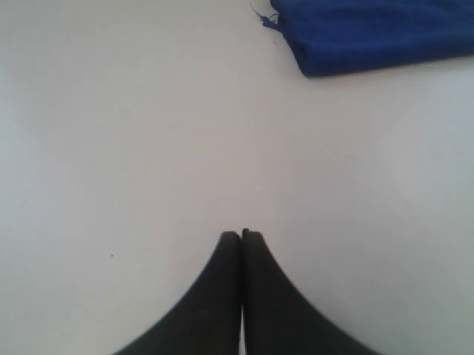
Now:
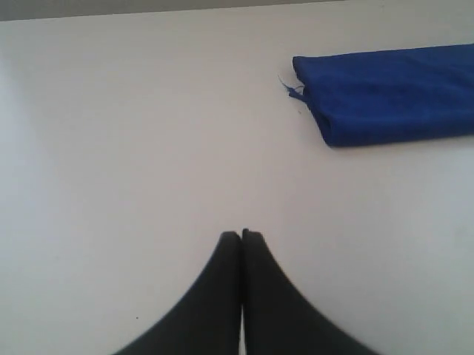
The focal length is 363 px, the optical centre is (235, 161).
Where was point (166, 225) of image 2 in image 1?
[137, 166]
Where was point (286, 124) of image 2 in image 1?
[261, 56]
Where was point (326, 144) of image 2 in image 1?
[303, 75]
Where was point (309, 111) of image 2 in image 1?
[285, 41]
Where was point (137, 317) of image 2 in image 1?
[112, 257]
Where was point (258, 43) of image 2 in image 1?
out of view
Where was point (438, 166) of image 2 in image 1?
[417, 91]
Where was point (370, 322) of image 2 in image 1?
[347, 245]
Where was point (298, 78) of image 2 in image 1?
[271, 5]
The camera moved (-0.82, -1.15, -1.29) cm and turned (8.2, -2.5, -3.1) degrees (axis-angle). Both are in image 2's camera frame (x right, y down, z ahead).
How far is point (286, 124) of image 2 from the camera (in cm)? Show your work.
Same point in image 1: (261, 56)
Lens distortion: small
With the camera's turn undone = (261, 56) rotated by (-8.2, 2.5, 3.1) degrees = (280, 112)
Shift in y = 112 - 124 = -12 px
Pixels from centre = 112 - 161 = -49 px
Depth = (focal length × move down - pixels from centre × move ahead) / shift = (363 × (-1.15) - (-49) × (-1.29)) / (-12) = (-417.45 - 63.21) / (-12) = -480.66 / (-12) = 40.1 cm
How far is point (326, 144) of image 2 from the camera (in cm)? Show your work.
Same point in image 1: (303, 75)
Lens distortion: small
With the camera's turn undone = (303, 75) rotated by (-8.2, 2.5, 3.1) degrees = (321, 132)
Shift in y = 132 - 144 = -12 px
Pixels from centre = 132 - 161 = -29 px
Depth = (focal length × move down - pixels from centre × move ahead) / shift = (363 × (-1.15) - (-29) × (-1.29)) / (-12) = (-417.45 - 37.41) / (-12) = -454.86 / (-12) = 37.9 cm
